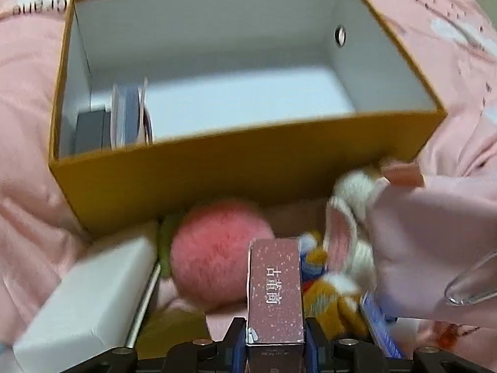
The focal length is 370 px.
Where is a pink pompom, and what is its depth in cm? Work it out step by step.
Pixel: (213, 237)
Endpoints: (194, 299), (240, 201)
Size in pixels = √((240 − 194)² + (299 − 201)²) = 108 px
Actual size ≈ 7.8 cm
Depth = focal length × actual size ÷ size in pixels = 370 × 7.8 ÷ 108 = 26.7 cm
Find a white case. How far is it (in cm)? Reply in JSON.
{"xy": [86, 318], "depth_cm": 16.7}
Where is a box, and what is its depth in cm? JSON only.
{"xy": [279, 85], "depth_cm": 36.8}
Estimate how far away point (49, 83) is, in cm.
26.0
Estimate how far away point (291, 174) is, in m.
0.271
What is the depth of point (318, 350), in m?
0.101
